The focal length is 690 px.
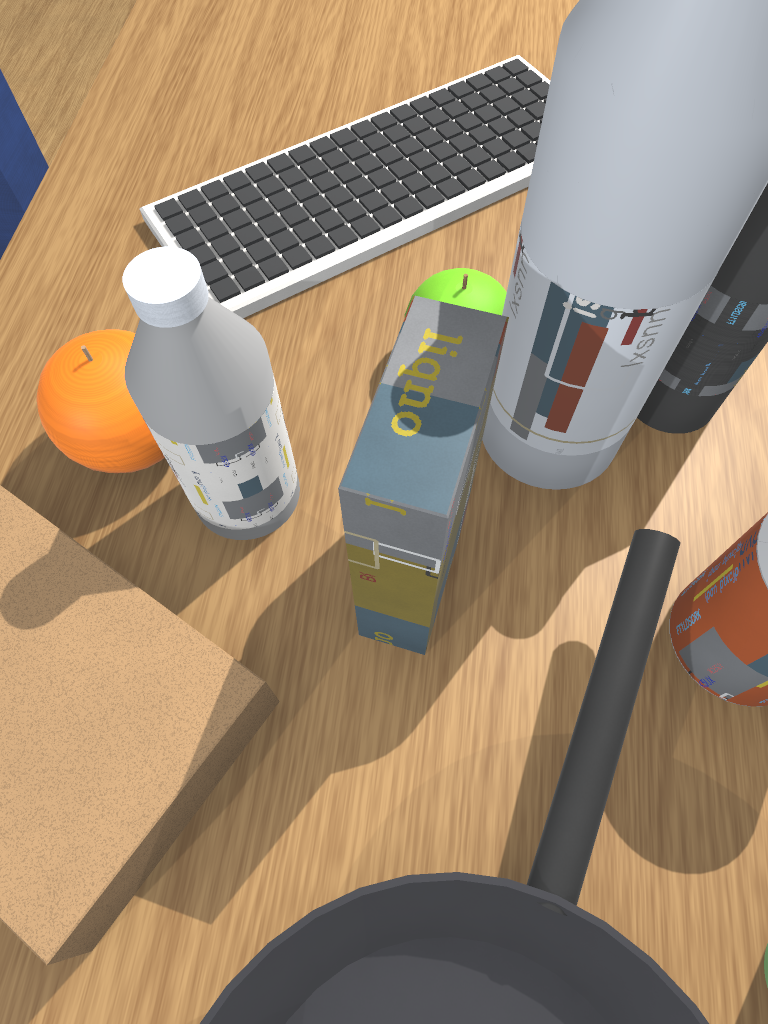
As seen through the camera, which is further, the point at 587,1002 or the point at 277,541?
the point at 277,541

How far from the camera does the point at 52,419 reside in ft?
1.23

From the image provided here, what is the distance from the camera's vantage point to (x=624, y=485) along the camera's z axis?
423mm

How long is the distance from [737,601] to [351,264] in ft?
1.13

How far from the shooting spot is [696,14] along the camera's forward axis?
0.20 meters

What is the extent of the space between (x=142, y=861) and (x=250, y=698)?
0.09 meters

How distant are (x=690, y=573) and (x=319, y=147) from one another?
42.1cm

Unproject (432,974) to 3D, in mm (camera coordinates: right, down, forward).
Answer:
(22, 207, 307)

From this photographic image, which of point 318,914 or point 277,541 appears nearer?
point 318,914

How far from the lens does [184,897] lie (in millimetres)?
325

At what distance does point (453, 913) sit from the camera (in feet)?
0.99

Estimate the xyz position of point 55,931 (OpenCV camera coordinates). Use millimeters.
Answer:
(-133, 170, 278)

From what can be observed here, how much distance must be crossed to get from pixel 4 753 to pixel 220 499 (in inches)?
5.99

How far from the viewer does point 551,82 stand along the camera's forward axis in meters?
0.25

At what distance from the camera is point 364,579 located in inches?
11.78

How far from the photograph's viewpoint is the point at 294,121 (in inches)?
22.96

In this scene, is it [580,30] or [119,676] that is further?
[119,676]
